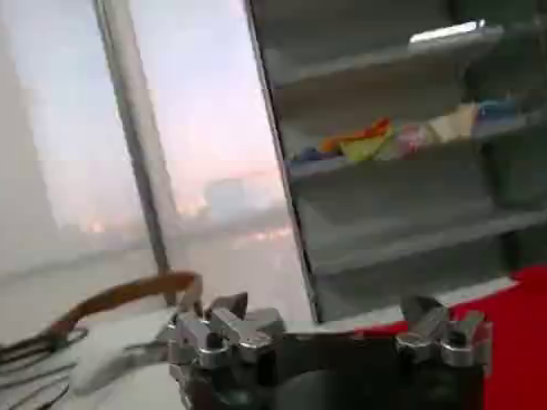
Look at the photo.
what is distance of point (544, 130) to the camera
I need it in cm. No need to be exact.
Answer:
Approximately 130 centimetres.
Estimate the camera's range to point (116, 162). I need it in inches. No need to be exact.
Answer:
Approximately 58 inches.
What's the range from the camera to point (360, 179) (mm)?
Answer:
Approximately 1414 millimetres.
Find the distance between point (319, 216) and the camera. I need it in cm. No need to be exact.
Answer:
Approximately 140 centimetres.
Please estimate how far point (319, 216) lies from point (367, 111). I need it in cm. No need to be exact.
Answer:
Approximately 43 centimetres.
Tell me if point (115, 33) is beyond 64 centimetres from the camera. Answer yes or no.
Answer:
Yes.
